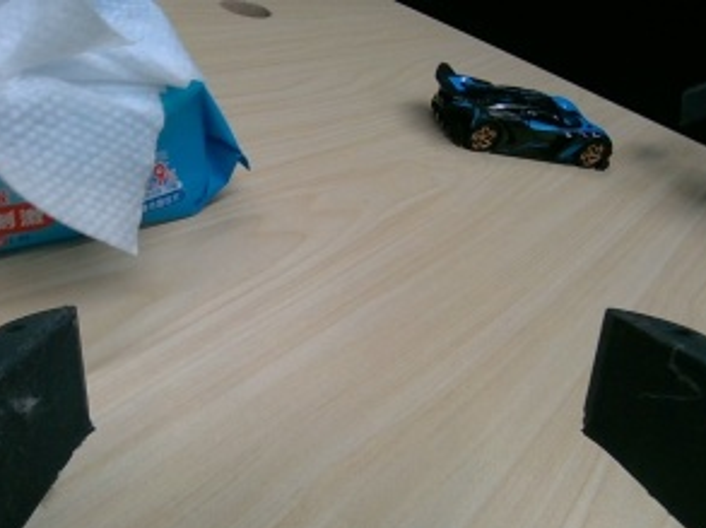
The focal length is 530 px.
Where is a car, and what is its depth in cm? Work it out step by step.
Pixel: (514, 121)
Edge pixels: (433, 99), (611, 150)
Size in pixels = √((611 - 433)² + (150 - 99)²) = 185 px
Physical size ≈ 13.6 cm
Depth = focal length × physical size / size in pixels = 530 × 13.6 / 185 = 39.0 cm
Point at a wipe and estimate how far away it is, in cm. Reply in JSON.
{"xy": [39, 78], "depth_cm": 16.3}
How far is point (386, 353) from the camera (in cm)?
20.8
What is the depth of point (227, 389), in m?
0.18
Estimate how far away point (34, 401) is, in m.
0.07
